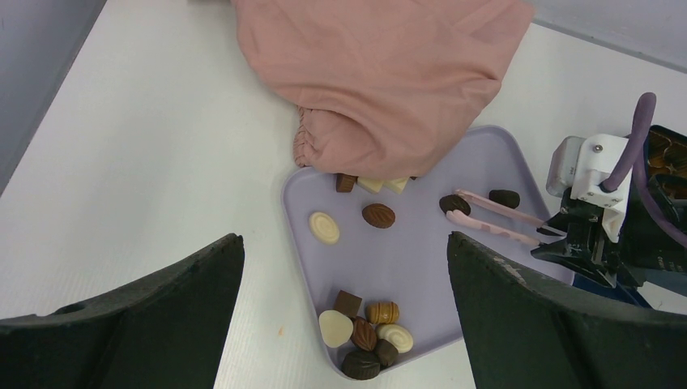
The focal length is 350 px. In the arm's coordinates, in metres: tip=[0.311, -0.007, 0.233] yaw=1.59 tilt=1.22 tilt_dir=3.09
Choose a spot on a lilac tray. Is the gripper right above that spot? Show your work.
Lilac tray: pixel (385, 263)
Spot straight below the gripper: (306, 284)
Error right in the image ~ 0.082 m
Error up in the image ~ 0.022 m
Image right, in the arm's axes = (cos(yaw), sin(yaw)) = (cos(1.59), sin(1.59)) = (-0.019, 1.000)
Image up, in the arm's axes = (-sin(yaw), cos(yaw)) = (-1.000, -0.019)
Move = error right * image right + error up * image up = 0.082 * (-0.019, 1.000) + 0.022 * (-1.000, -0.019) = (-0.024, 0.082) m
New position = tip + move = (0.311, -0.007) + (-0.024, 0.082) = (0.287, 0.075) m
Length of the move = sqrt((-0.024)**2 + 0.082**2) = 0.085 m
Lined up (within 0.02 m)? 0.085 >= 0.02, so no
